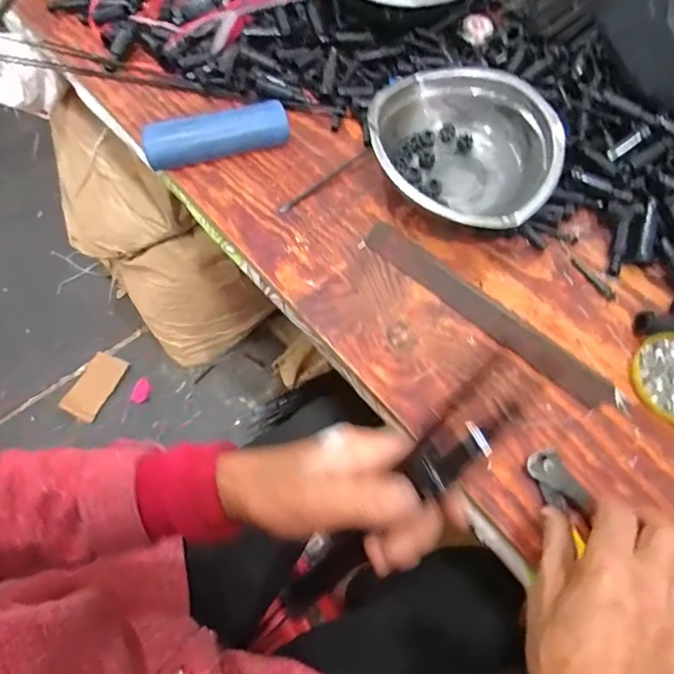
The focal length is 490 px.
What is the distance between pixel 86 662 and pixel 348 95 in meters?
0.602

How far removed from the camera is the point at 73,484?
0.312 meters

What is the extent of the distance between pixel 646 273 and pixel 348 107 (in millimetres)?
385

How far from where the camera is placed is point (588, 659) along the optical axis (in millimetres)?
265

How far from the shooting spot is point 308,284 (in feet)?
1.609

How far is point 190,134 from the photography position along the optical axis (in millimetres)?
559

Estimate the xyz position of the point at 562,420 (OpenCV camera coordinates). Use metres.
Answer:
(0.197, 0.073, 0.424)

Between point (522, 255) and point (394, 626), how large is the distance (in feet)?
1.378

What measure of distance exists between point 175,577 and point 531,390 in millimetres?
388

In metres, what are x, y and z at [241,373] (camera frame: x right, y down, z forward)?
(-0.247, 0.094, 1.262)

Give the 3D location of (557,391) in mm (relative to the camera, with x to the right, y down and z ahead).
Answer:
(197, 49, 437)

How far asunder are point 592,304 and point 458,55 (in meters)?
0.374

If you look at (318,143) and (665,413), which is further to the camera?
(318,143)

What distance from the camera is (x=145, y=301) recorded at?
1.160 m

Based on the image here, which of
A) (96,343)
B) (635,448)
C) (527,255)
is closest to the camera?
(635,448)

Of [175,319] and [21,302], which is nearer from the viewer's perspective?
[175,319]

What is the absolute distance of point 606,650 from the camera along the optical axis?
0.263m

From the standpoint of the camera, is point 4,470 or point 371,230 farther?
point 371,230

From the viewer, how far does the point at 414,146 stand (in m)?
0.567

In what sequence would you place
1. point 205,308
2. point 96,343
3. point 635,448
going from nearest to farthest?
point 635,448 → point 205,308 → point 96,343

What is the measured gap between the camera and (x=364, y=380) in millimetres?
449

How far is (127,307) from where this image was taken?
1333 millimetres

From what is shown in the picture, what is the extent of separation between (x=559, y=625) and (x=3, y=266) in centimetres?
174.2
